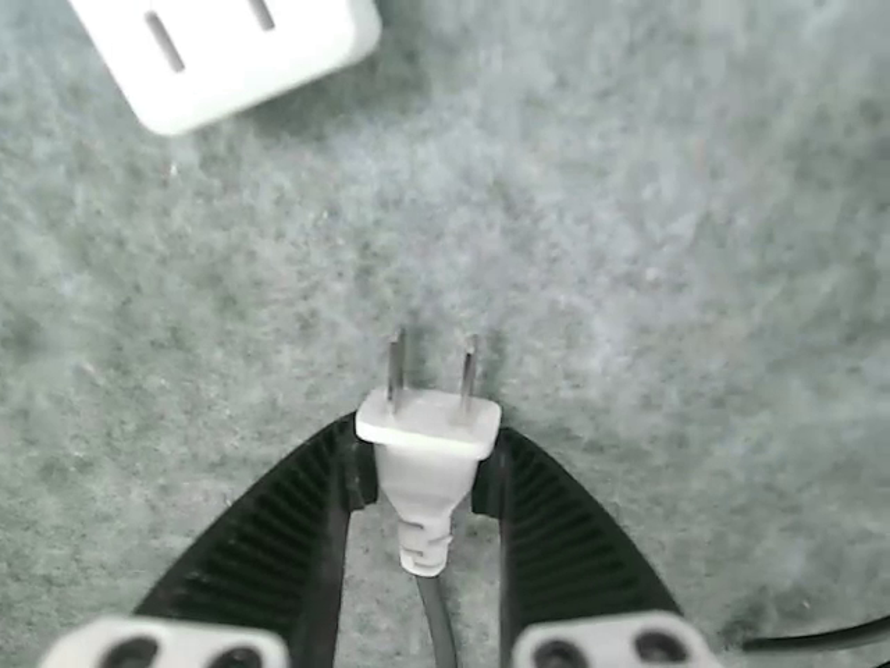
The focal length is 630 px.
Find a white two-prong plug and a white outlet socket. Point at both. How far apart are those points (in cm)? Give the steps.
White two-prong plug: at (420, 446), depth ~ 10.9 cm
White outlet socket: at (230, 48), depth ~ 7.4 cm
Offset across the image ~ 5.7 cm
Depth offset = 10.9 - 7.4 = 3.5 cm
Distance = sqrt(offset across the image**2 + depth offset**2) = sqrt(5.7**2 + 3.5**2) = 6.7 cm
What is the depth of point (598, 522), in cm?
9.6
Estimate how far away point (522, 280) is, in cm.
10.6
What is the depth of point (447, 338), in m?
0.113
